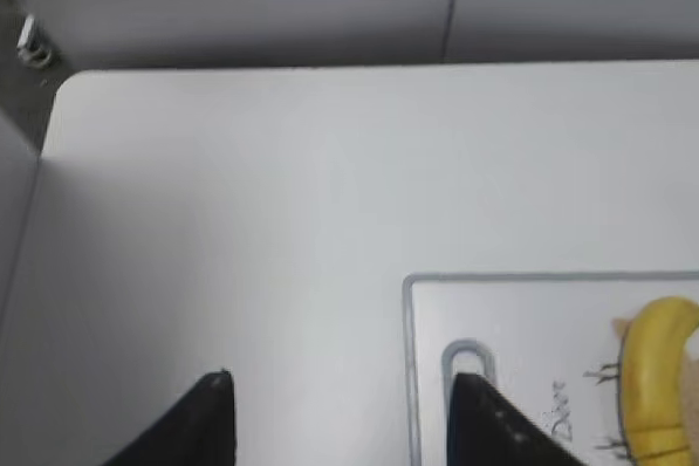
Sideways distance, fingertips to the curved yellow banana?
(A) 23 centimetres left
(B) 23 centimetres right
(B) 23 centimetres right
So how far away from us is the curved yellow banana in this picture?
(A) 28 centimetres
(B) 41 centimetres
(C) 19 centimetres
(B) 41 centimetres
